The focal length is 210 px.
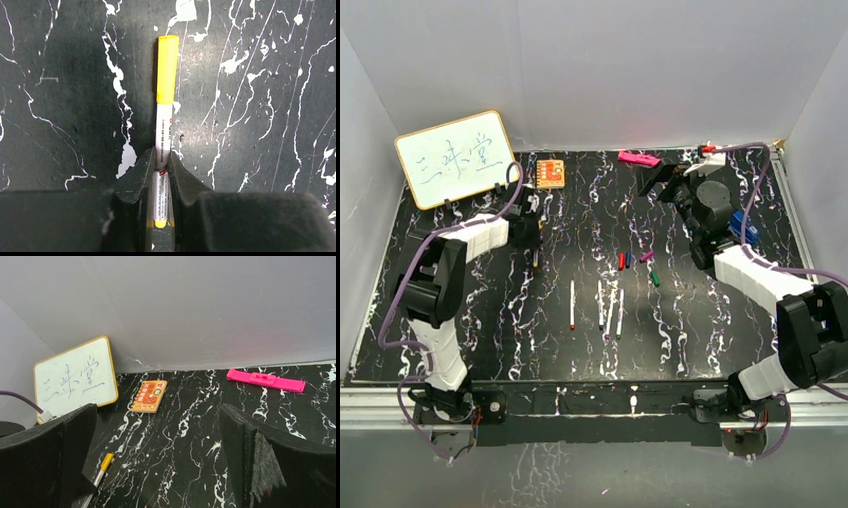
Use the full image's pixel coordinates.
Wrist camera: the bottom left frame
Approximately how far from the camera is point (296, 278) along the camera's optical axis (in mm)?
354

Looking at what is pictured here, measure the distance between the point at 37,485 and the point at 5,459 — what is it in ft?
0.075

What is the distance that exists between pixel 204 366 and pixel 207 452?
0.246 metres

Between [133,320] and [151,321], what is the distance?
2.15 inches

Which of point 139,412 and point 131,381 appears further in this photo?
point 131,381

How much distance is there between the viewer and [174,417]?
1.598 ft

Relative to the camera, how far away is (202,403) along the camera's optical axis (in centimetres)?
48.3

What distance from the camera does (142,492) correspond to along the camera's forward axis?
1.290 feet

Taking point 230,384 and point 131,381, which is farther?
point 131,381

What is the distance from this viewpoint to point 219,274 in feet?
1.284

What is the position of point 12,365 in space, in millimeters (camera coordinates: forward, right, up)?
(686, -523, 60)

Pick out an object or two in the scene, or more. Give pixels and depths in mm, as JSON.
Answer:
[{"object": "yellow-capped pen", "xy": [102, 466], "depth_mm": 460}]

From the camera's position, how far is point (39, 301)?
0.619 metres

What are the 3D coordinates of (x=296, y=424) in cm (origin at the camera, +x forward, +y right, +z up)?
(36.3, 22.8, -7.2)

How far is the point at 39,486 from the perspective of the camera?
78mm

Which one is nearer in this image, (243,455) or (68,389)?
(243,455)

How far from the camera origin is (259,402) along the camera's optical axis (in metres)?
0.423

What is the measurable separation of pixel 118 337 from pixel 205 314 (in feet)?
0.932
